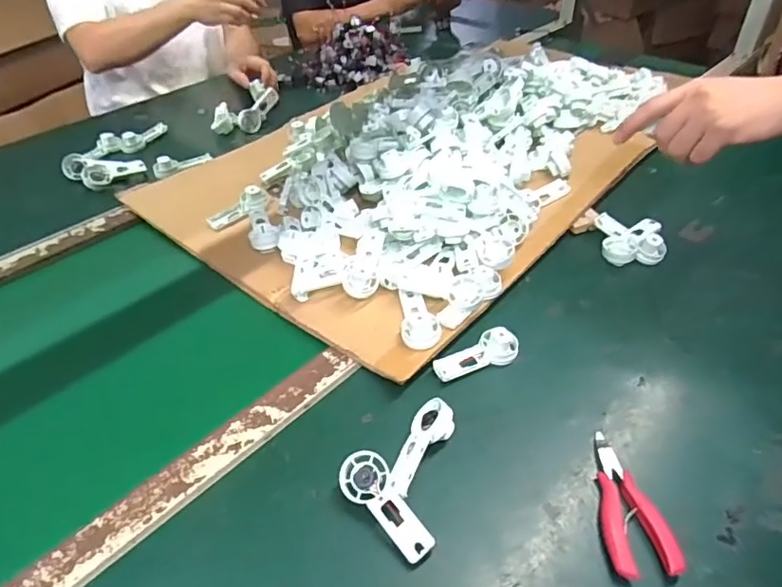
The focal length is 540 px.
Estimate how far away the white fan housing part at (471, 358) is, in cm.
55.8
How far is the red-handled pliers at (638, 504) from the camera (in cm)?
44.6
